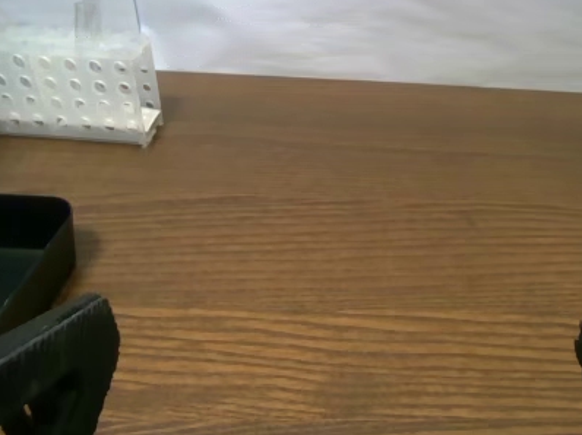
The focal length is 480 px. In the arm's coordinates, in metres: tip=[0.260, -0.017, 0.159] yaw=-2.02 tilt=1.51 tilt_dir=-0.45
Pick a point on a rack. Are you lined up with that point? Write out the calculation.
Rack: at (43, 89)
Spot straight below the gripper: below the picture
Error right in the picture ≈ -0.272 m
Error up in the picture ≈ 0.331 m
Picture right, in the arm's axes = (cos(yaw), sin(yaw)) = (cos(-2.02), sin(-2.02)) = (-0.434, -0.901)
Picture up, in the arm's axes = (-sin(yaw), cos(yaw)) = (0.901, -0.434)
Move = error right × picture right + error up × picture up = -0.272 × (-0.434, -0.901) + 0.331 × (0.901, -0.434) = (0.416, 0.101) m
New position = tip + move = (0.260, -0.017) + (0.416, 0.101) = (0.676, 0.084) m
Distance to move = √(0.416² + 0.101²) = 0.428 m
Lined up (within 0.02 m)? 0.428 ≥ 0.02, so no
